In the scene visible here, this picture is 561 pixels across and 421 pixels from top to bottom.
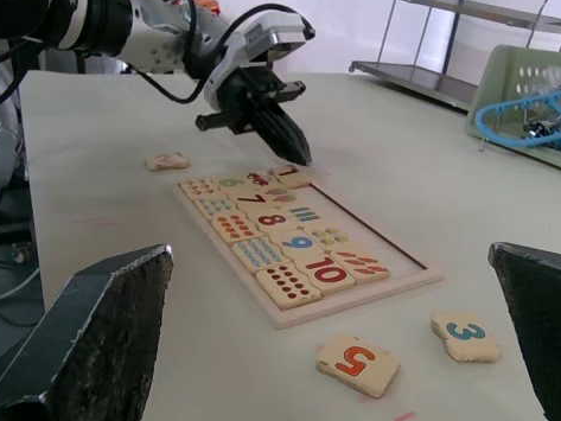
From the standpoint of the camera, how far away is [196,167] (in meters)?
0.434

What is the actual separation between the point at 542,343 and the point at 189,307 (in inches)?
7.97

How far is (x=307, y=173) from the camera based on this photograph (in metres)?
0.439

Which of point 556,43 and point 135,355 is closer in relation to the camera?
point 135,355

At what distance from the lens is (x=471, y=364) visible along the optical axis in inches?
9.15

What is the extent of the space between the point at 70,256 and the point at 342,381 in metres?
0.186

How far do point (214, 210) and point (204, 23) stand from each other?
0.205m

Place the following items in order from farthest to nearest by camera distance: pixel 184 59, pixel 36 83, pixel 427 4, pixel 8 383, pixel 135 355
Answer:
pixel 427 4
pixel 36 83
pixel 184 59
pixel 135 355
pixel 8 383

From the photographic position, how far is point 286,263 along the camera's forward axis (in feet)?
0.966

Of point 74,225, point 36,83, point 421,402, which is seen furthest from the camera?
point 36,83

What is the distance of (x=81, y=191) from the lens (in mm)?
373

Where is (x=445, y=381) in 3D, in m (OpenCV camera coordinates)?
(0.080, 0.083, 0.220)

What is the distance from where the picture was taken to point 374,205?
1.285ft

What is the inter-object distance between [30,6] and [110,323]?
1.146 ft

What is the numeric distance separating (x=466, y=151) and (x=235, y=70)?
0.292m

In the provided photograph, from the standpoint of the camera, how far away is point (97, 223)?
331 mm

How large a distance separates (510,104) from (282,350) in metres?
0.488

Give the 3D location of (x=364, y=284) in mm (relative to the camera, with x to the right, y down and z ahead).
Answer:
(52, 46, 287)

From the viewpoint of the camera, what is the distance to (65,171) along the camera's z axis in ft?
1.331

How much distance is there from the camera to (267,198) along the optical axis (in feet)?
1.246

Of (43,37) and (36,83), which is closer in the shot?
(43,37)

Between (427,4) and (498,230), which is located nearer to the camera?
(498,230)

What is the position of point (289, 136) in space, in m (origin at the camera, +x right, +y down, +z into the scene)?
(0.008, -0.066, 0.425)
